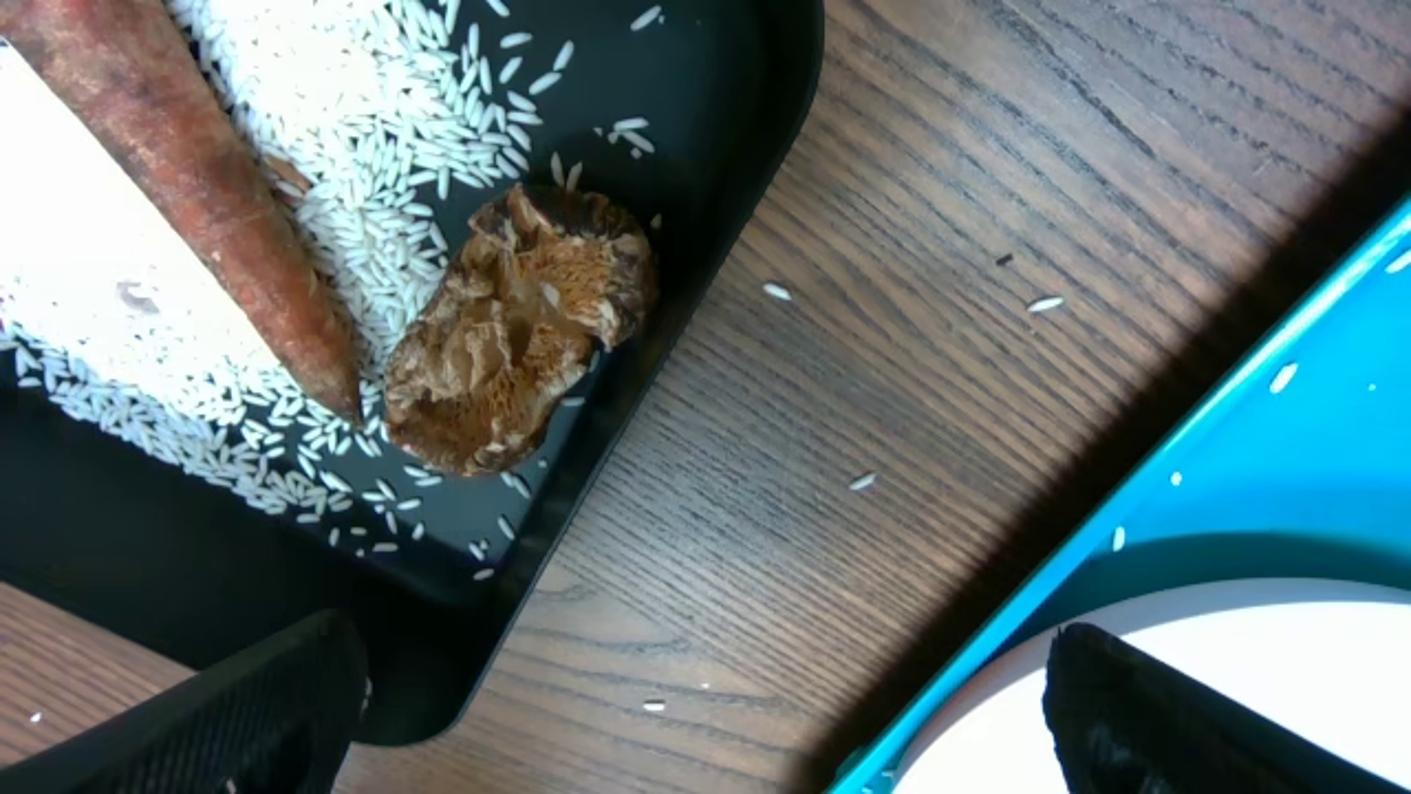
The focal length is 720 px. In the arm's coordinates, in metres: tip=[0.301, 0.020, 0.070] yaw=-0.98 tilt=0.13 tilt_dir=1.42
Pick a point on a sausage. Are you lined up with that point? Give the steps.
Sausage: pixel (104, 51)
Going straight down, the gripper lands at: (736, 422)
Error right in the image ≈ -0.113 m
Error up in the image ≈ 0.078 m
Image right, in the arm's axes = (cos(yaw), sin(yaw)) = (cos(-0.98), sin(-0.98)) = (0.557, -0.830)
Image up, in the arm's axes = (-sin(yaw), cos(yaw)) = (0.830, 0.557)
Move = error right × image right + error up × image up = -0.113 × (0.557, -0.830) + 0.078 × (0.830, 0.557) = (0.002, 0.137) m
Target = tip + move = (0.301, 0.020) + (0.002, 0.137) = (0.303, 0.157) m
Length of the move = √(0.002² + 0.137²) = 0.137 m
Lined up (within 0.02 m)? 0.137 ≥ 0.02, so no
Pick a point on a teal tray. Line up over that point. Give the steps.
Teal tray: pixel (1266, 495)
Going straight down, the gripper lands at: (736, 422)
Error right in the image ≈ 0.119 m
Error up in the image ≈ -0.010 m
Image right, in the arm's axes = (cos(yaw), sin(yaw)) = (cos(-0.98), sin(-0.98)) = (0.557, -0.830)
Image up, in the arm's axes = (-sin(yaw), cos(yaw)) = (0.830, 0.557)
Move = error right × image right + error up × image up = 0.119 × (0.557, -0.830) + (-0.010) × (0.830, 0.557) = (0.058, -0.104) m
Target = tip + move = (0.301, 0.020) + (0.058, -0.104) = (0.359, -0.084) m
Length of the move = √(0.058² + (-0.104)²) = 0.119 m
Lined up before the move (within 0.02 m)? 0.119 ≥ 0.02, so no
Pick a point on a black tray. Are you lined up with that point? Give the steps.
Black tray: pixel (139, 548)
Going straight down, the gripper lands at: (736, 422)
Error right in the image ≈ -0.143 m
Error up in the image ≈ -0.030 m
Image right, in the arm's axes = (cos(yaw), sin(yaw)) = (cos(-0.98), sin(-0.98)) = (0.557, -0.830)
Image up, in the arm's axes = (-sin(yaw), cos(yaw)) = (0.830, 0.557)
Move = error right × image right + error up × image up = -0.143 × (0.557, -0.830) + (-0.030) × (0.830, 0.557) = (-0.105, 0.102) m
Target = tip + move = (0.301, 0.020) + (-0.105, 0.102) = (0.196, 0.122) m
Length of the move = √((-0.105)² + 0.102²) = 0.146 m
Lined up (within 0.02 m)? 0.146 ≥ 0.02, so no
